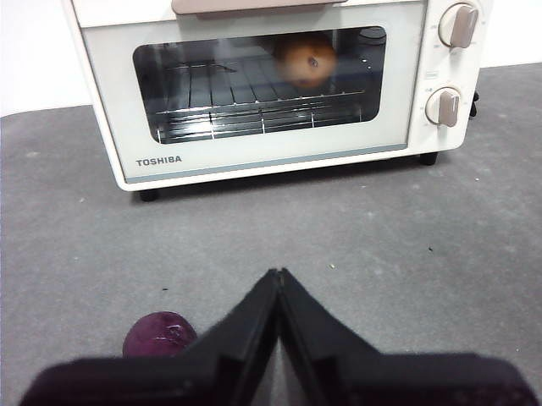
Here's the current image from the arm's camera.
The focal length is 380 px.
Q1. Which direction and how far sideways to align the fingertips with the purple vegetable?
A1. 6.4 cm to the left

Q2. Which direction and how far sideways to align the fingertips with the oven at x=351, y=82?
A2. 6.9 cm to the right

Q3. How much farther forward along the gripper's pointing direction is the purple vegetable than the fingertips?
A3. 6.9 cm

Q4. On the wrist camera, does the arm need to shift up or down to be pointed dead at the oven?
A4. up

